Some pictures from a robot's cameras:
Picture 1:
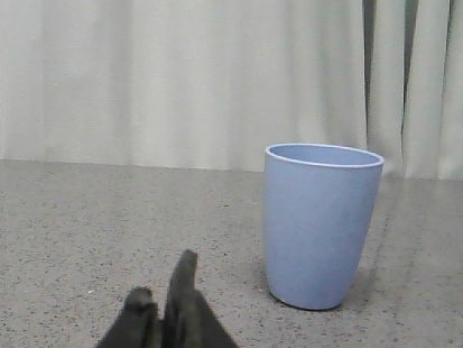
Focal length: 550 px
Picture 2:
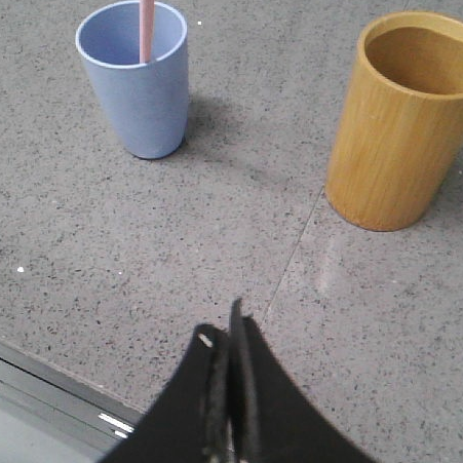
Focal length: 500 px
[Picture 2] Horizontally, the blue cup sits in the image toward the left.
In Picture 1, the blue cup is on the right.
